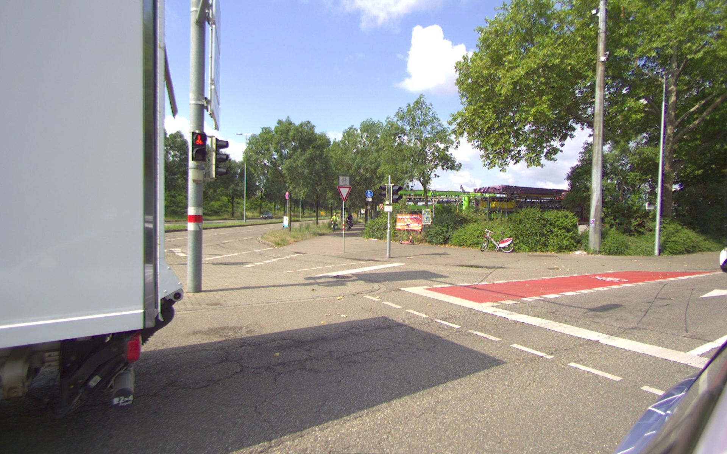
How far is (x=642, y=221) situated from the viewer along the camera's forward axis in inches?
853

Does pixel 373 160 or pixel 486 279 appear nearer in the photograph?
pixel 486 279

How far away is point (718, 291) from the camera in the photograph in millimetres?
8932

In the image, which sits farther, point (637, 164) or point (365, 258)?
point (637, 164)

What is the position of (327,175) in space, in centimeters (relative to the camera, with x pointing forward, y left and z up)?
(3155, 263, 381)

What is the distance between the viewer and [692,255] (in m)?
18.1

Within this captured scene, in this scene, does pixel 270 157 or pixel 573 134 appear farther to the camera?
pixel 270 157

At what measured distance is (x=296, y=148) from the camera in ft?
88.0

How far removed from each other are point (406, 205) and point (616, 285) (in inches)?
633

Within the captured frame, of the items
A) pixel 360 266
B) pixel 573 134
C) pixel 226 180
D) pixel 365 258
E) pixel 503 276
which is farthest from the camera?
pixel 226 180

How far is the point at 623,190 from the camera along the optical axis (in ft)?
64.4

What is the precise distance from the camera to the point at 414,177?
2020cm

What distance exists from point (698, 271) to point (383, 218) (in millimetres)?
16316

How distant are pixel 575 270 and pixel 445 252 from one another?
20.9ft

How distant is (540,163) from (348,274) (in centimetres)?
1370

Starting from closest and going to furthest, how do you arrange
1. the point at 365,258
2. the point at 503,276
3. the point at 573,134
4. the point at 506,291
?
the point at 506,291 → the point at 503,276 → the point at 365,258 → the point at 573,134

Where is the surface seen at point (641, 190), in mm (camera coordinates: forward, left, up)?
(19621, -14744, 1604)

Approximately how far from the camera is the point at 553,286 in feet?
30.6

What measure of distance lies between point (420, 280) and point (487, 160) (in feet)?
46.4

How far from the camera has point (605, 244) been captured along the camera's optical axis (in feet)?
58.2

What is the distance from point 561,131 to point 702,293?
2107cm

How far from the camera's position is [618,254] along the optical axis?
17669 mm

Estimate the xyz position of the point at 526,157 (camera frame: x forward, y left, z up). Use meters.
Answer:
(19.95, -8.93, 3.31)
